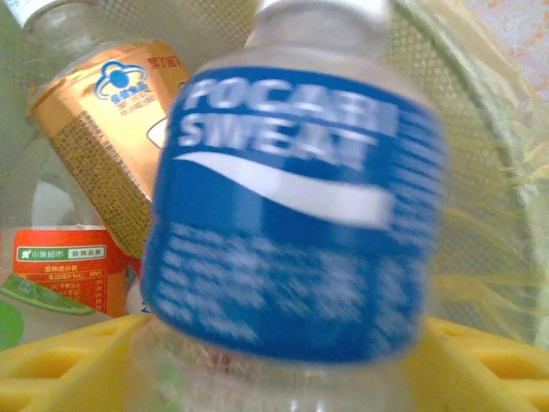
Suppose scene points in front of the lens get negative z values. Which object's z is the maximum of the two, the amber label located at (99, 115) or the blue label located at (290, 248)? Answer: the blue label
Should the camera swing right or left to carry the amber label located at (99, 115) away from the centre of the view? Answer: right
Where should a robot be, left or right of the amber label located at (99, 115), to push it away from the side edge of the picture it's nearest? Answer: left
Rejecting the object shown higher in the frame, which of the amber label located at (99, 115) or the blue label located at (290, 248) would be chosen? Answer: the blue label
